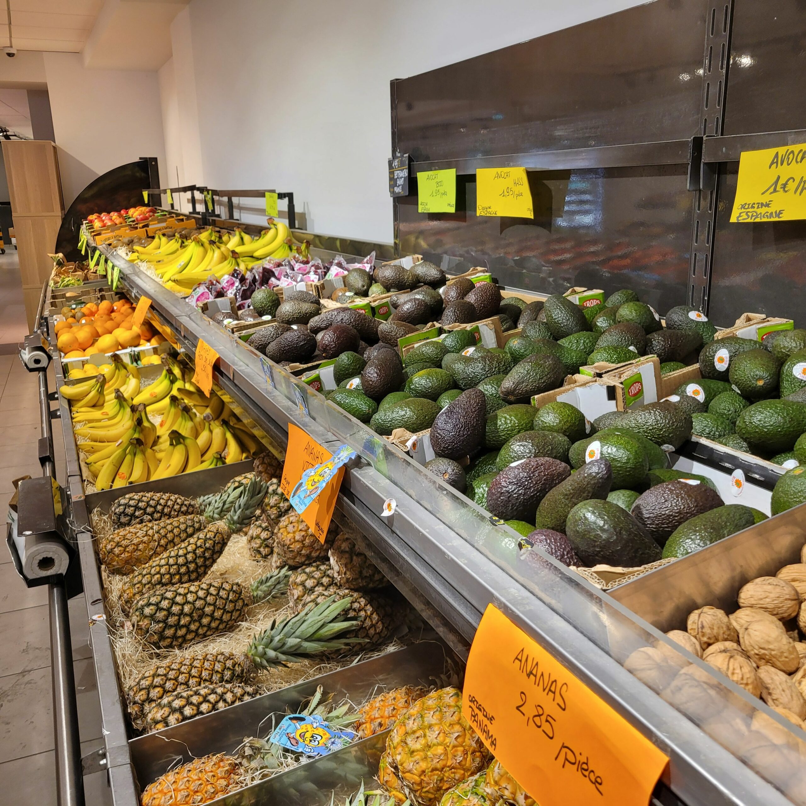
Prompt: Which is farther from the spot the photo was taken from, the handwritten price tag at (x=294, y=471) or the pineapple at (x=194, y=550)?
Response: I'd go with the pineapple.

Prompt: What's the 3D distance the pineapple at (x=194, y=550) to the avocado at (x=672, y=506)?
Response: Roughly 0.93 m.

